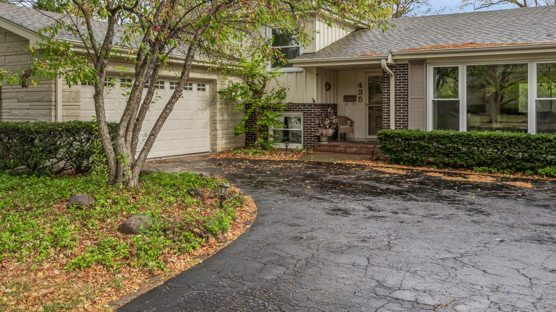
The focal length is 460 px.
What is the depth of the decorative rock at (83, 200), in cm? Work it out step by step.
Edge pixels: (70, 198), (94, 201)
Actual span ≈ 32.8 cm
Apparent span = sqrt((94 - 70)^2 + (201 - 198)^2) = 24 px
Distance = focal length * actual span / apparent span = 460 * 32.8 / 24 = 628.7 cm
